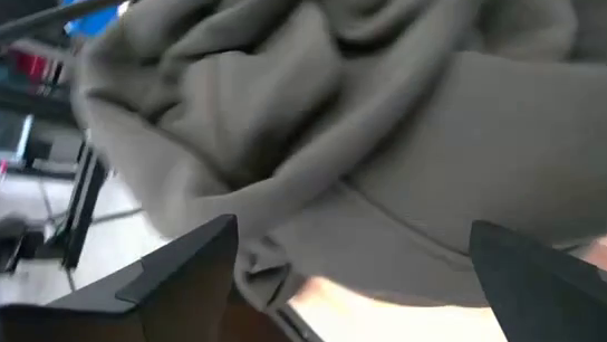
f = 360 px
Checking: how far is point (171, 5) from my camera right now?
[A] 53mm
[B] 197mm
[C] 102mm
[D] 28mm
B
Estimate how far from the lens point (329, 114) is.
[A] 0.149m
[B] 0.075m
A
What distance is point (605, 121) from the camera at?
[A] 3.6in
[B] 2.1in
A
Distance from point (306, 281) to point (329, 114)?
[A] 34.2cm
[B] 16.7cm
B
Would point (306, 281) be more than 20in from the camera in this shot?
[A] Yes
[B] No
B
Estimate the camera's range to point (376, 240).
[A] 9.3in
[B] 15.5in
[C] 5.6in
C
